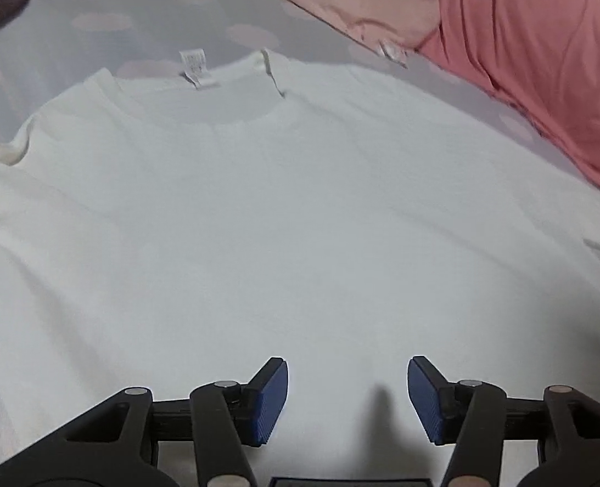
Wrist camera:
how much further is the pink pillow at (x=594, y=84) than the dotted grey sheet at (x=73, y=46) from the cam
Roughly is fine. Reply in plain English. Relative to the dotted grey sheet at (x=73, y=46), the pink pillow at (x=594, y=84) is further back by 8 in.
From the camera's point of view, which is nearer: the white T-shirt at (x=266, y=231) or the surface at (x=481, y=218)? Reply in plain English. Checking the white T-shirt at (x=266, y=231) against the surface at (x=481, y=218), the one with less depth is the white T-shirt at (x=266, y=231).
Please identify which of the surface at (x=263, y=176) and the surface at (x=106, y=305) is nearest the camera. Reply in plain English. Of the surface at (x=263, y=176) and the surface at (x=106, y=305), the one in front from the camera's view is the surface at (x=106, y=305).
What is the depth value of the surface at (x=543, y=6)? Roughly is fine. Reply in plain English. The estimated depth of the surface at (x=543, y=6) from the camera is 19 in.
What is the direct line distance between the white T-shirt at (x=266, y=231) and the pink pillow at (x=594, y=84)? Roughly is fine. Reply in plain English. Measured point to point, the white T-shirt at (x=266, y=231) and the pink pillow at (x=594, y=84) are 23 in apart.
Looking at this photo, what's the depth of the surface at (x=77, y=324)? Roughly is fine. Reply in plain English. The estimated depth of the surface at (x=77, y=324) from the camera is 5 in.
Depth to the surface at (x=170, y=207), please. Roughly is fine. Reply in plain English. The image puts the surface at (x=170, y=207) at a depth of 7 in.
